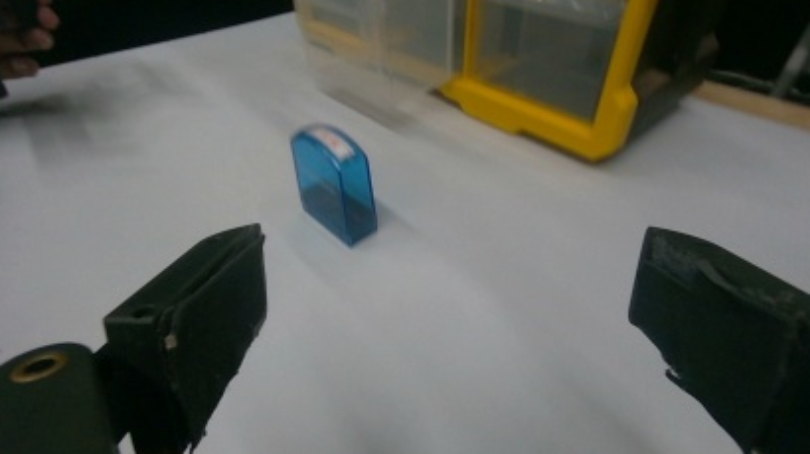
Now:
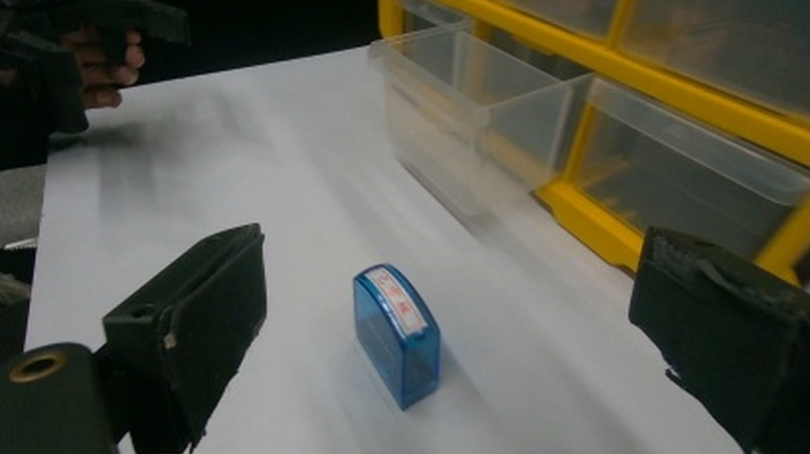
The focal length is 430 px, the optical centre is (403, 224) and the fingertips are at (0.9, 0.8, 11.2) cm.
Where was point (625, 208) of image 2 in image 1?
[517, 86]
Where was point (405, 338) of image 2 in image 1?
[340, 166]
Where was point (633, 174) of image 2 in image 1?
[522, 67]
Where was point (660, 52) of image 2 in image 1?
out of view
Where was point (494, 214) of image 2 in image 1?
[412, 115]
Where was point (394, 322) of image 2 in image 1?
[329, 156]
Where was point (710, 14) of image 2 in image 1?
out of view
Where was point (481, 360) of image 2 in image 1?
[411, 208]
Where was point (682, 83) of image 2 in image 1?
out of view
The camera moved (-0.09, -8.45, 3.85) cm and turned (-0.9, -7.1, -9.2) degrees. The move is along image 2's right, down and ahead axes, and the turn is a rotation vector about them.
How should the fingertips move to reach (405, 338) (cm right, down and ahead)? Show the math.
In image 1: (340, 166)
Lens distortion: small
With the camera's turn undone = (340, 166) rotated by (0.9, 7.1, 9.2) degrees = (404, 155)
Disparity in y = 155 - 338 = -183 px
Pixels from centre = 155 - 224 = -69 px
Depth = (focal length · move down - pixels from centre · move ahead) / disparity = (430 · (-8.45) - (-69) · 3.85) / (-183) = (-3633.5 - (-265.65)) / (-183) = -3367.85 / (-183) = 18.4 cm
Right of the camera = (x - centre x) · depth / focal length = (405 - 403) · 18.4 / 430 = 0.1 cm
Down from the camera = (y - centre y) · depth / focal length = (338 - 224) · 18.4 / 430 = 4.9 cm
Offset = (right, down, depth) - fingertips = (0.1, 4.9, 18.4) - (0.9, 0.8, 11.2) = (-0.8, 4.1, 7.2) cm
If I closed now, would that point be between the fingertips? no
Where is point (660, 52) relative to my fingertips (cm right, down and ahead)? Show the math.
In image 1: out of view, so can't triangulate
Estimated depth ≈ 22.0 cm
Right of the camera ≈ 13.3 cm
Down from the camera ≈ -8.9 cm
Offset = (right, down, depth) - fingertips = (13.3, -8.9, 22.0) - (0.9, 0.8, 11.2) = (12.4, -9.7, 10.8) cm
If I closed now, would that point be between the fingertips? no
